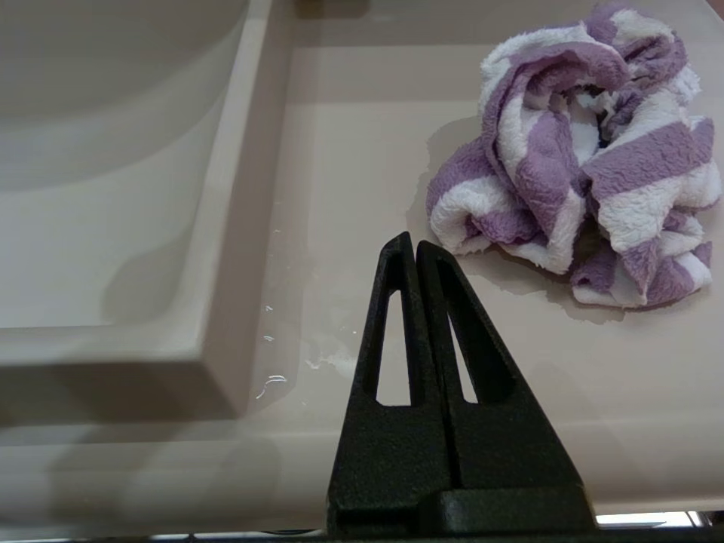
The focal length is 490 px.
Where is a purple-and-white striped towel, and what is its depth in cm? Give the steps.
Pixel: (504, 183)
Opposite edges: (479, 105), (718, 198)
Span in the image = √((718 - 479)² + (198 - 105)²) = 256 px
Physical span ≈ 13.5 cm
Distance = focal length · physical span / span in the image = 490 · 13.5 / 256 = 25.8 cm
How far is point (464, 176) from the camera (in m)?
0.246
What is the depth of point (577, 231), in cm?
23.1
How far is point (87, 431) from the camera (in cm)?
21.5
